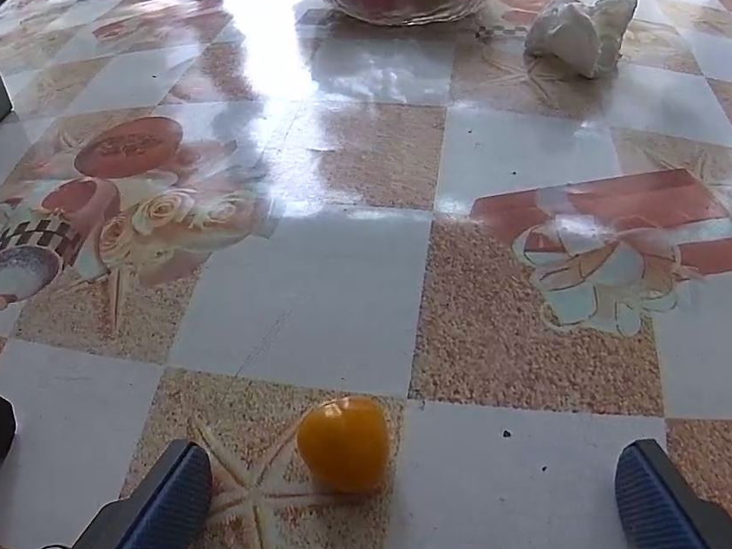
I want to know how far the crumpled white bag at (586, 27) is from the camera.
Estimated at 19.2 cm.
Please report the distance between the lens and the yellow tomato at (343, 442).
Close to 10.3 cm.
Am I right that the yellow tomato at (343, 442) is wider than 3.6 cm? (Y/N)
N.
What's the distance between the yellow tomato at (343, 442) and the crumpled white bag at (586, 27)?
roughly 18.9 cm
